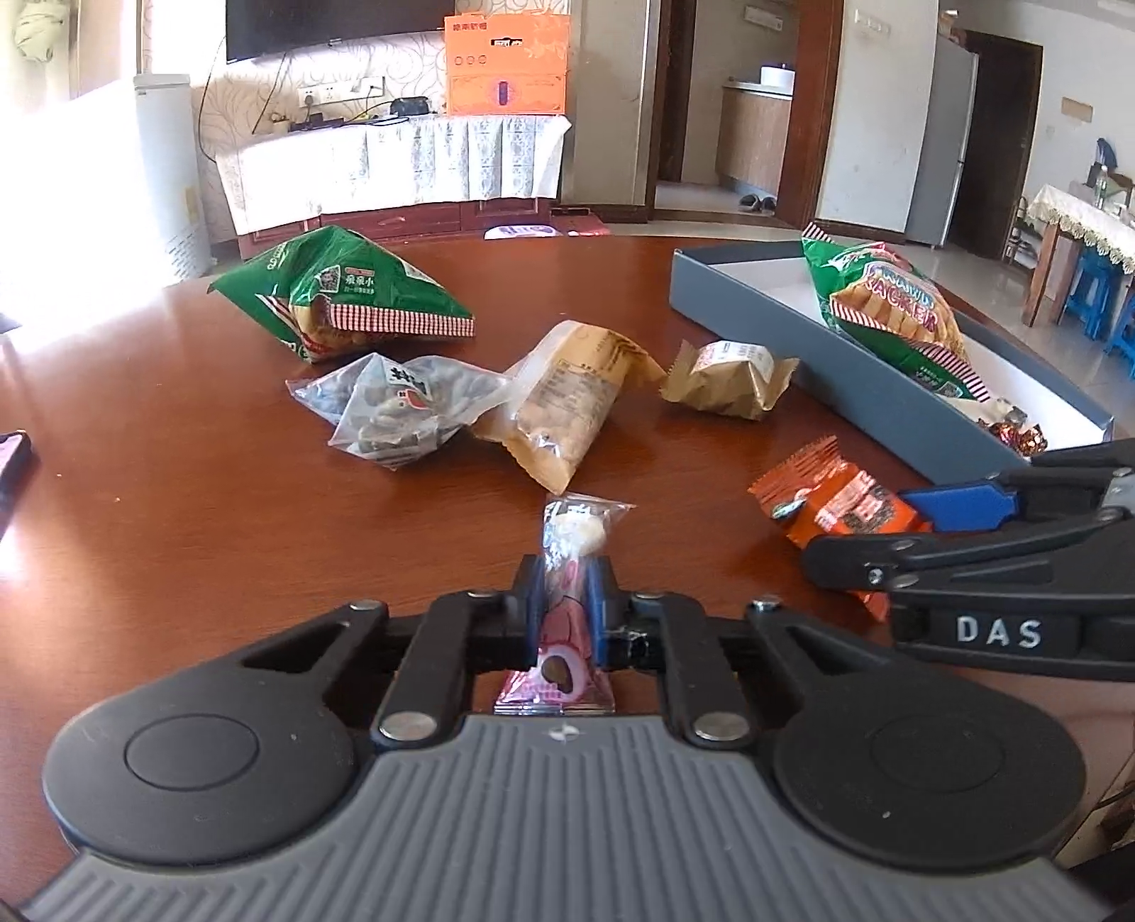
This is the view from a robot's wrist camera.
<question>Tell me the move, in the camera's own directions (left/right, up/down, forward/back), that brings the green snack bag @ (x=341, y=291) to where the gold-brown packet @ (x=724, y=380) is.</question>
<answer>right 18.7 centimeters, down 4.5 centimeters, forward 0.7 centimeters</answer>
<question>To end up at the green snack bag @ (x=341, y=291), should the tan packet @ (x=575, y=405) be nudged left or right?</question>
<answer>left</answer>
